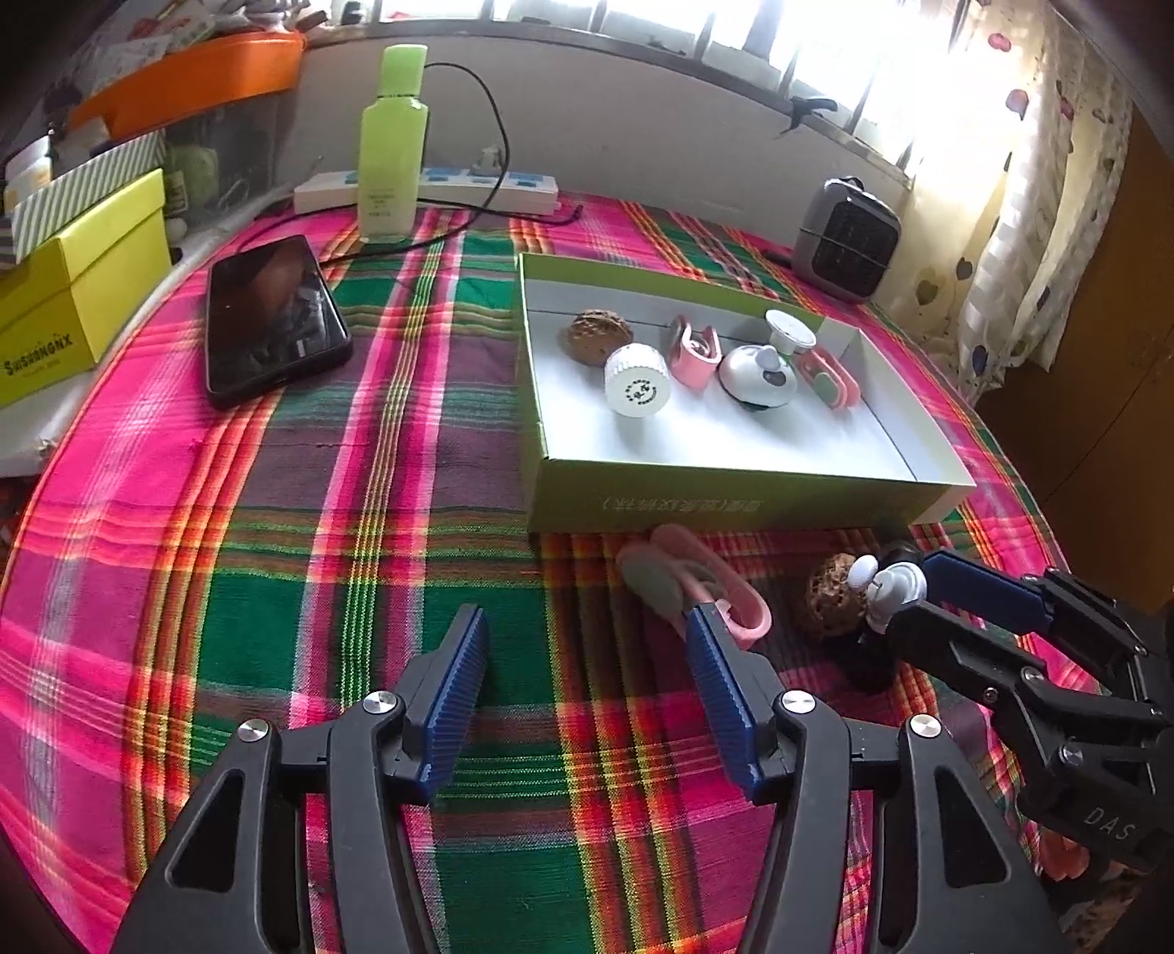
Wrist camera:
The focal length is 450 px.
Prompt: I need the 3D location of the pink clip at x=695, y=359 in the camera's coordinate frame (x right, y down, z forward). What is it in millimetres?
Response: (52, -68, 207)

Prompt: If the camera's axes are x right, y down, z forward, what are the coordinates of the black phone relative to the camera, in millimetres?
Response: (-152, -83, 171)

